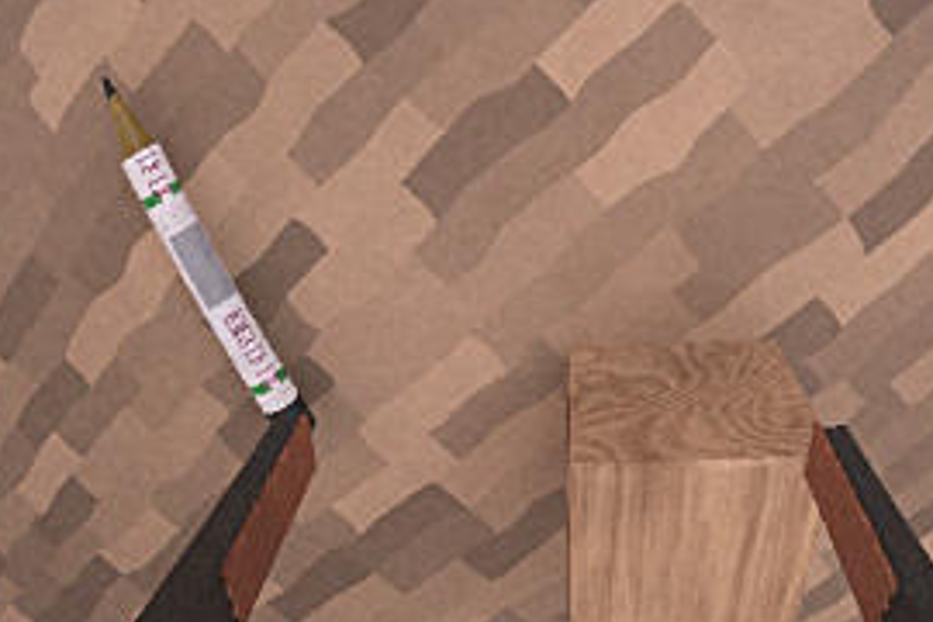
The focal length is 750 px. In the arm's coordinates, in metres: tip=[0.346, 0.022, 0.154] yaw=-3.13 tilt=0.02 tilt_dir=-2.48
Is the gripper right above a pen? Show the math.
Pen: pixel (202, 264)
Where the gripper would land: (558, 258)
Error right in the image ≈ -0.088 m
Error up in the image ≈ 0.001 m
Image right, in the arm's axes = (cos(yaw), sin(yaw)) = (cos(-3.13), sin(-3.13)) = (-1.000, -0.012)
Image up, in the arm's axes = (-sin(yaw), cos(yaw)) = (0.012, -1.000)
Move = error right × image right + error up × image up = -0.088 × (-1.000, -0.012) + 0.001 × (0.012, -1.000) = (0.088, 0.000) m
New position = tip + move = (0.346, 0.022) + (0.088, 0.000) = (0.434, 0.022) m
Distance to move = √(0.088² + 0.000²) = 0.088 m
Lined up (within 0.02 m)? 0.088 ≥ 0.02, so no
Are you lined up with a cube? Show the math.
Cube: pixel (685, 492)
Where the gripper would land: (558, 258)
Error right in the image ≈ 0.026 m
Error up in the image ≈ -0.029 m
Image right, in the arm's axes = (cos(yaw), sin(yaw)) = (cos(-3.13), sin(-3.13)) = (-1.000, -0.012)
Image up, in the arm's axes = (-sin(yaw), cos(yaw)) = (0.012, -1.000)
Move = error right × image right + error up × image up = 0.026 × (-1.000, -0.012) + (-0.029) × (0.012, -1.000) = (-0.026, 0.029) m
New position = tip + move = (0.346, 0.022) + (-0.026, 0.029) = (0.320, 0.051) m
Distance to move = √((-0.026)² + 0.029²) = 0.039 m
Lined up (within 0.02 m)? 0.039 ≥ 0.02, so no
